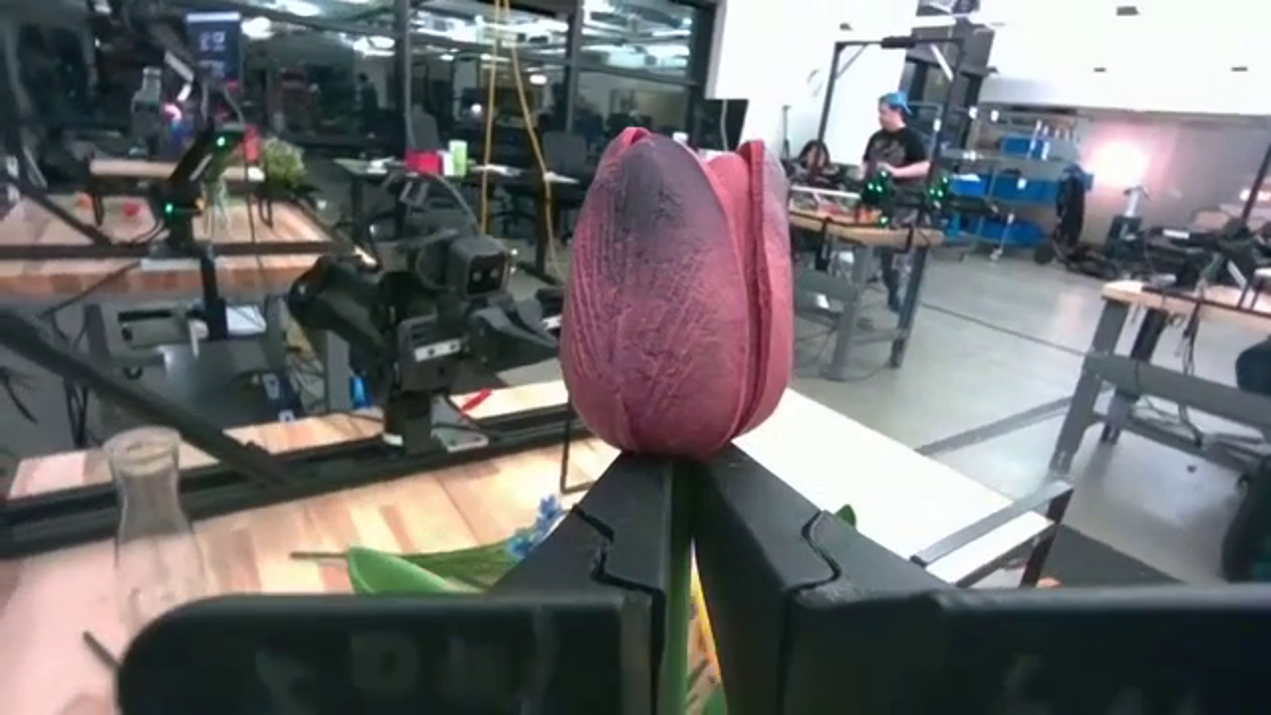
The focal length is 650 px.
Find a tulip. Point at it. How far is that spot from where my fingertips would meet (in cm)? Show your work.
Where the fingertips would meet: at (695, 462), depth ≈ 10.9 cm
Tulip: at (678, 326), depth ≈ 9.1 cm
Ahead = object depth − fingertip depth = 9.1 − 10.9 = -1.8 cm
Right of the fingertips ≈ -0.4 cm
Down from the fingertips ≈ -2.2 cm
Distance = √(ahead² + right² + down²) = √((-1.8)² + (-0.4)² + (-2.2)²) = 2.9 cm
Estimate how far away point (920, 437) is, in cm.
298.6
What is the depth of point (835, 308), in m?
3.859
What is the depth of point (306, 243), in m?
1.649
